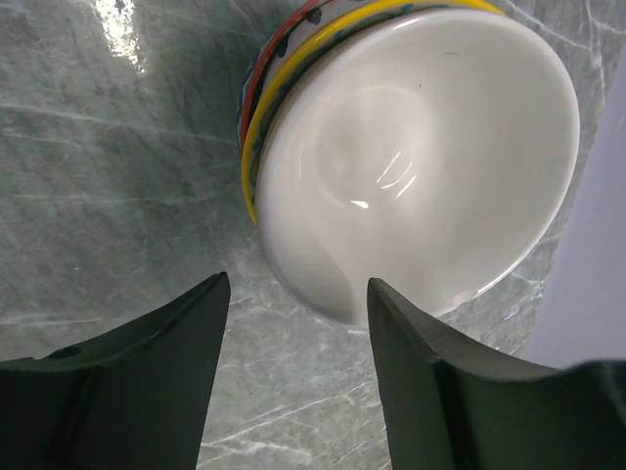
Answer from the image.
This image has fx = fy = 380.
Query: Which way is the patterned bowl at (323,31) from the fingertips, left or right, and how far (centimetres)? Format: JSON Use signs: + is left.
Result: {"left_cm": -0.9}
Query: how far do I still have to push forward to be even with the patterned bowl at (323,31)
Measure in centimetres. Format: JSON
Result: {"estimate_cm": 3.2}
